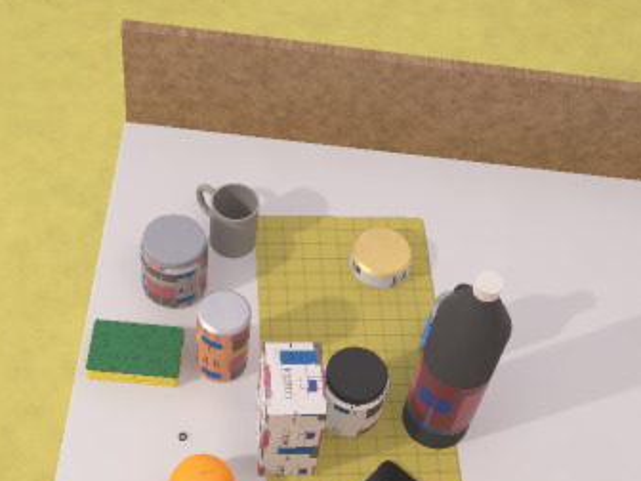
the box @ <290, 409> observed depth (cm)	126
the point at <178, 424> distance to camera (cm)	141
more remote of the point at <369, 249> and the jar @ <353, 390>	point at <369, 249>
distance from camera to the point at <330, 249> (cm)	160
